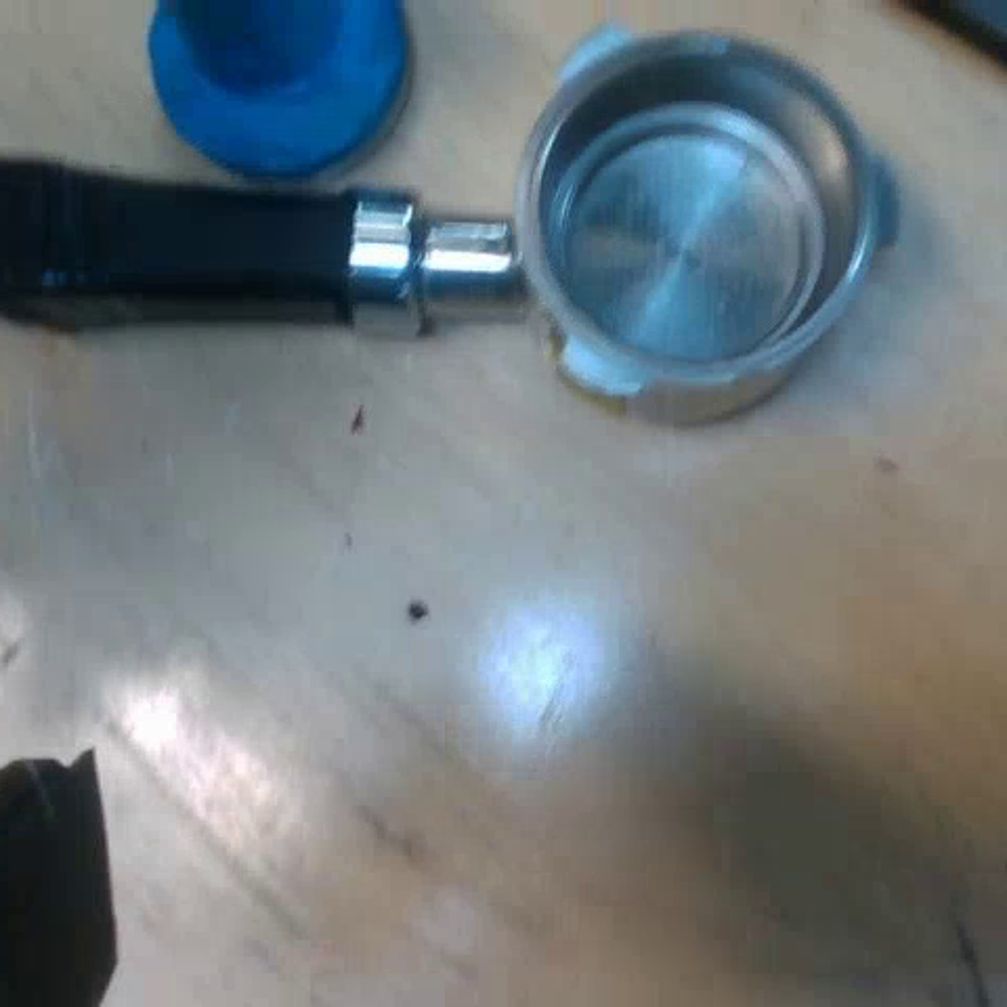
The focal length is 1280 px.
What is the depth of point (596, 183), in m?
0.232
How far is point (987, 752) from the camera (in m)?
0.239
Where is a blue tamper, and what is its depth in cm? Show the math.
Location: (282, 89)
Endpoints: (158, 89), (403, 89)
Size in the image = 403 - 158 = 245 px
Real size ≈ 4.7 cm
Distance from the camera = focal length · real size / size in the image = 1280 · 4.7 / 245 = 24.6 cm
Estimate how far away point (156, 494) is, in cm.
25.6
